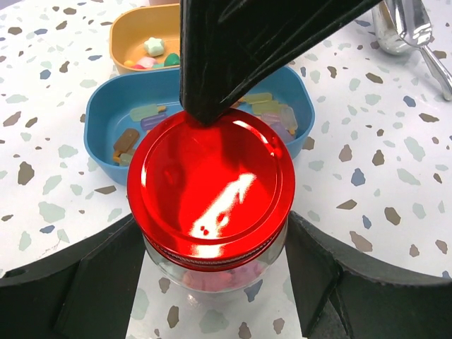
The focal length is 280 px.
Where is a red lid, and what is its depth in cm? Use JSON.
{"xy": [210, 190], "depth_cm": 9.7}
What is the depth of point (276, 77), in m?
0.271
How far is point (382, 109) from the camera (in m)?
0.290
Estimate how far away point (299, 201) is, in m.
0.238
